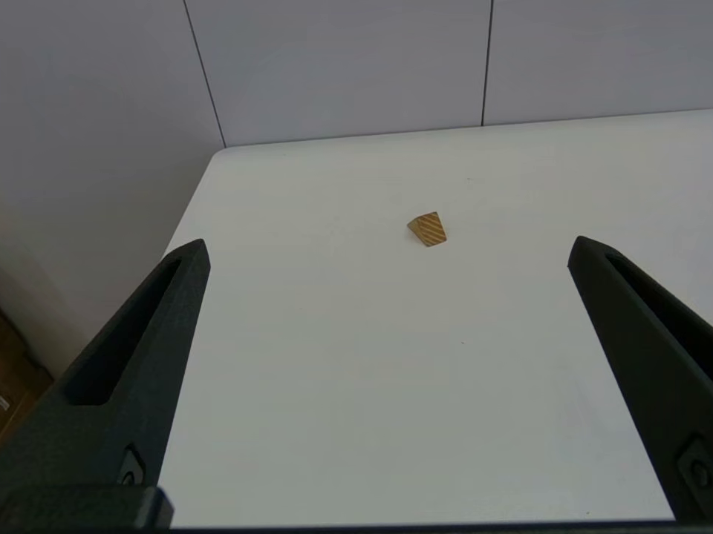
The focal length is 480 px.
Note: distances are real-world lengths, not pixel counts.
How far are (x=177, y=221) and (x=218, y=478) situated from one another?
0.62 metres

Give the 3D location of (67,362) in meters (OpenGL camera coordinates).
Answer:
(-0.736, -0.243, -1.213)

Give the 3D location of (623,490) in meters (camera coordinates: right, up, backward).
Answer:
(0.174, -0.146, -0.305)

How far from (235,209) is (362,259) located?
19.6 cm

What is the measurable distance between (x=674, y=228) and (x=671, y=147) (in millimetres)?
195

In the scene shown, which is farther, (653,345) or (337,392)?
(337,392)

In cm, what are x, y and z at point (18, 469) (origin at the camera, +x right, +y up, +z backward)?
(-4.5, -2.7, -6.3)

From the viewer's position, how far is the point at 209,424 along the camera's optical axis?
0.37 meters

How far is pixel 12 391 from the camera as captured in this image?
1.12 metres

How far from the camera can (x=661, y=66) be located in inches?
26.17

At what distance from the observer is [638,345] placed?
94 mm

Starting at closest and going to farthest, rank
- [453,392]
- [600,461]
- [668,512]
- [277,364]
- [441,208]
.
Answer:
[668,512] < [600,461] < [453,392] < [277,364] < [441,208]

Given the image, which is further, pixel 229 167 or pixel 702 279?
pixel 229 167

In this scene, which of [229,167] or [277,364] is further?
[229,167]

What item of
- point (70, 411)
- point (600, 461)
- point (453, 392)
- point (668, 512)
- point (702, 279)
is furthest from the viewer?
point (702, 279)

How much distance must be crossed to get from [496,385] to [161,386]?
1.082ft

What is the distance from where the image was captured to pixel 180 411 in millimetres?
377

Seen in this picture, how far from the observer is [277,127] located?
0.73m

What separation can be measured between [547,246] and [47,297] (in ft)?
3.40

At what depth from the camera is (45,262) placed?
962mm

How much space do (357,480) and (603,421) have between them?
18.3 cm

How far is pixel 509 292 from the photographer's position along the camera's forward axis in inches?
17.72

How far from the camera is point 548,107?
0.70 metres
